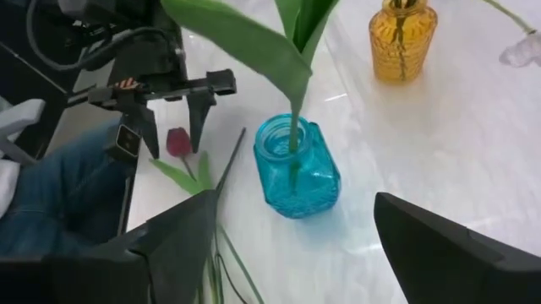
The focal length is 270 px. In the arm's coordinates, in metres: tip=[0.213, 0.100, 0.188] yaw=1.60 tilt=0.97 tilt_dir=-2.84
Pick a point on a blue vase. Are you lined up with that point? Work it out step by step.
Blue vase: at (295, 169)
Spot straight below the gripper: (354, 271)
Offset right in the image ≈ -0.024 m
Offset up in the image ≈ 0.063 m
Image right, in the arm's axes = (cos(yaw), sin(yaw)) = (cos(1.60), sin(1.60)) = (-0.029, 1.000)
Image up, in the arm's axes = (-sin(yaw), cos(yaw)) = (-1.000, -0.029)
Move = offset right × image right + offset up × image up = -0.024 × (-0.029, 1.000) + 0.063 × (-1.000, -0.029) = (-0.062, -0.026) m
New position = tip + move = (0.213, 0.100) + (-0.062, -0.026) = (0.151, 0.074) m
Length of the move = √((-0.062)² + (-0.026)²) = 0.067 m
Lined up (within 0.02 m)? 0.067 ≥ 0.02, so no
